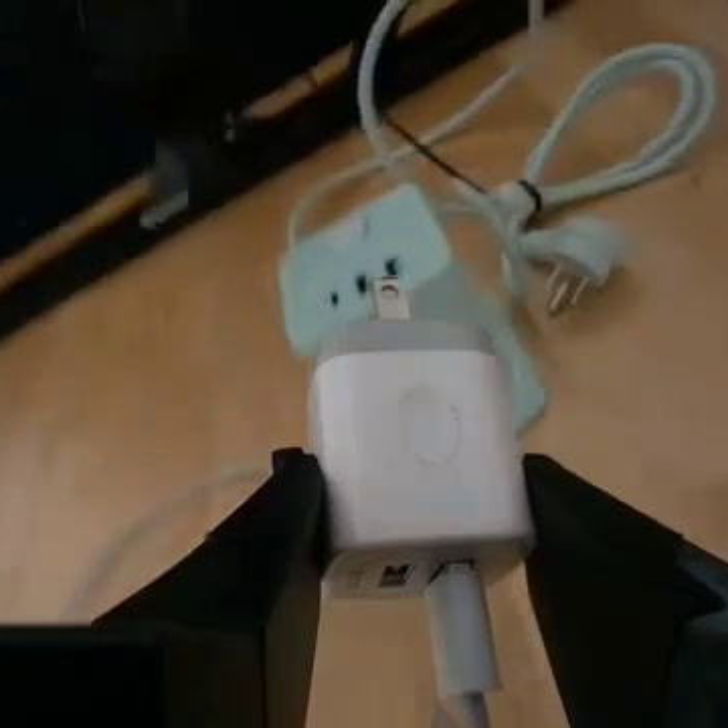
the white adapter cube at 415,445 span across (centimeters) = 3
